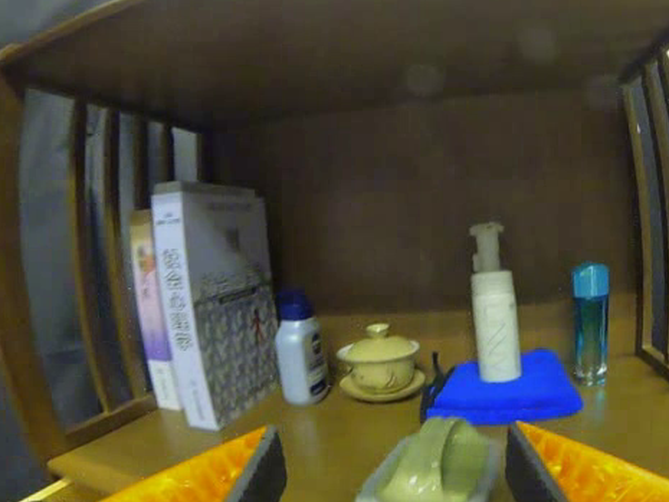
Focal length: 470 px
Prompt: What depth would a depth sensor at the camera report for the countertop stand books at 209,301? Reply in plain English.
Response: 410 mm or so.

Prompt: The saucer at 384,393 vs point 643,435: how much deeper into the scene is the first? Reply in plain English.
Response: by 154 mm

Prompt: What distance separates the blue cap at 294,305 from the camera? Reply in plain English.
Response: 448 mm or so.

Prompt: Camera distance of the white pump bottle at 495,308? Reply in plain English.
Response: 430 mm.

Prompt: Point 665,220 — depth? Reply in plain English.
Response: About 364 mm.

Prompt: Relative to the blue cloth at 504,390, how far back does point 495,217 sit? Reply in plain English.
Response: My estimate is 115 mm.

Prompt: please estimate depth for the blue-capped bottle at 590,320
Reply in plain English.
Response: Depth: 394 mm.

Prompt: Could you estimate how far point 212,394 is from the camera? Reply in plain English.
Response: Somewhere near 395 mm.

